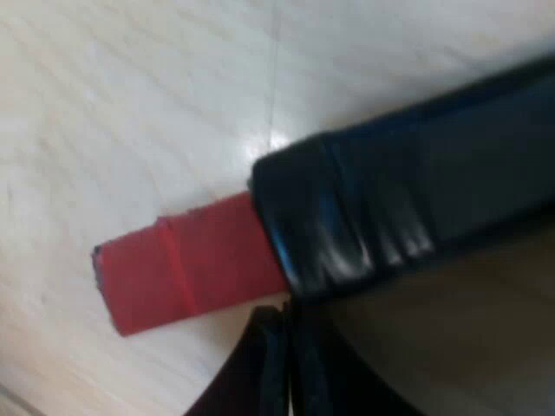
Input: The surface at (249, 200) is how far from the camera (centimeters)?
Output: The surface at (249, 200) sits about 9.9 cm away.
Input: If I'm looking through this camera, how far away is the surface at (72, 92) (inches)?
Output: I'd say 5.6 in.
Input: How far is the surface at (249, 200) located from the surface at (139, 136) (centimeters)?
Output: 5.0 cm
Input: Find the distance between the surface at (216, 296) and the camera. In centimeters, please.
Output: The surface at (216, 296) sits about 10.3 cm away.
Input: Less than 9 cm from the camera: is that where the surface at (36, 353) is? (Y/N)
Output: N.
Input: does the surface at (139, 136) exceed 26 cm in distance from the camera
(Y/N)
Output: N.
